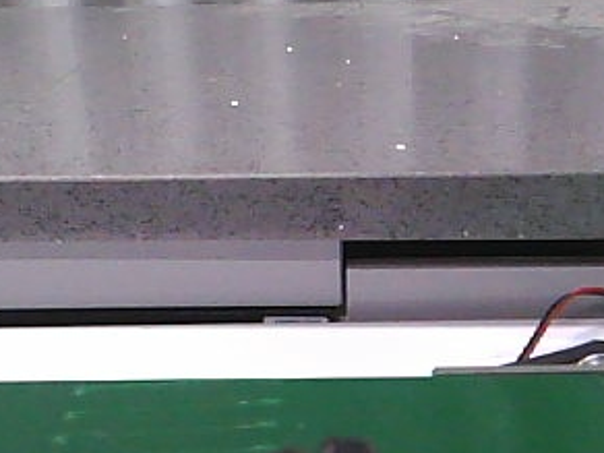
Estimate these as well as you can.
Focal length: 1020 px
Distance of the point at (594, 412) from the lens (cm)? 36.7 centimetres, roughly.
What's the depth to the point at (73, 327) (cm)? Approximately 59.4 centimetres.
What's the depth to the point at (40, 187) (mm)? Around 559 millimetres.
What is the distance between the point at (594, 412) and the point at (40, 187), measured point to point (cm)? I'd say 32.7 centimetres.
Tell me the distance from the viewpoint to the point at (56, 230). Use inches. About 22.4 inches.
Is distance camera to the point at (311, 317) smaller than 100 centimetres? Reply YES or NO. YES
